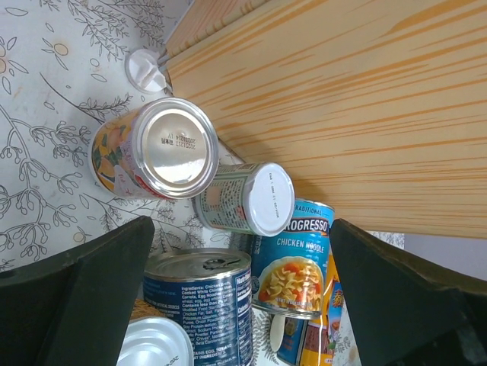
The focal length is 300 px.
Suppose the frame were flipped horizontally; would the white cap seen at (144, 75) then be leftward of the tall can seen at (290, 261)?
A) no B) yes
A)

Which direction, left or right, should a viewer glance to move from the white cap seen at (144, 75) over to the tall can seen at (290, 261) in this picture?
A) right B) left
A)

